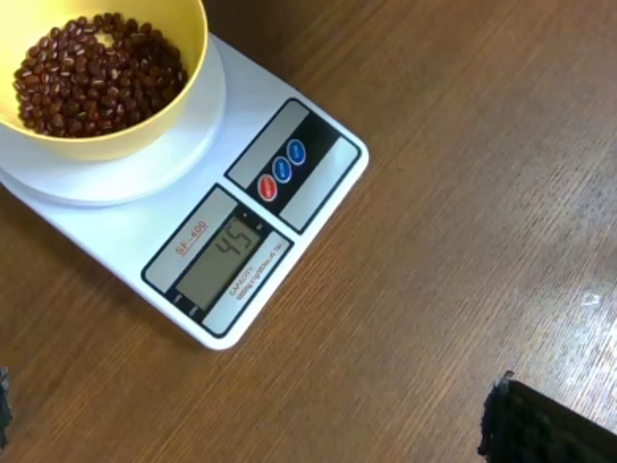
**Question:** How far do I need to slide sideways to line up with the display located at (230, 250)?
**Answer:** Around 1.2 centimeters left.

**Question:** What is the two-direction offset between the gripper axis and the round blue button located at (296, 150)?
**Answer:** Move 2.6 centimeters right and 2.4 centimeters down.

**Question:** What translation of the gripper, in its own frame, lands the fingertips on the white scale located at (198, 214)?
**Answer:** It's 3.0 centimeters left, 4.9 centimeters down and 18.8 centimeters forward in the gripper's frame.

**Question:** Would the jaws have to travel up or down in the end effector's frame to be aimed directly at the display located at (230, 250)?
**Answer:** For pointing at the display located at (230, 250), the required vertical shift in the gripper frame is down.

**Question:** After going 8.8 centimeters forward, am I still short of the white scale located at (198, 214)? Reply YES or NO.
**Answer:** YES

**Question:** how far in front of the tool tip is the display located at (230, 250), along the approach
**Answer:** I'd say 17.7 centimeters.

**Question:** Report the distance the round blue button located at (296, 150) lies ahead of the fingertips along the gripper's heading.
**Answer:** 22.2 centimeters from the fingertips.

